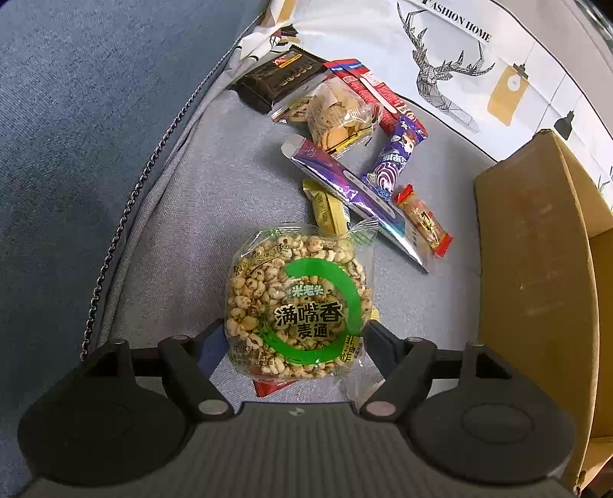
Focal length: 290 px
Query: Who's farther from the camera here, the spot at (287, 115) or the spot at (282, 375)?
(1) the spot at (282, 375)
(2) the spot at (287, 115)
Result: 2
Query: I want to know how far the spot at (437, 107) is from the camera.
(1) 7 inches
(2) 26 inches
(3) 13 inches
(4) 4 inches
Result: 3
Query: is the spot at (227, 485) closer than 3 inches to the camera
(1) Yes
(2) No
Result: 1
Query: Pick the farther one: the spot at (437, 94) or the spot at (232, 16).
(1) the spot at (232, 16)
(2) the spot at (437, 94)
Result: 2
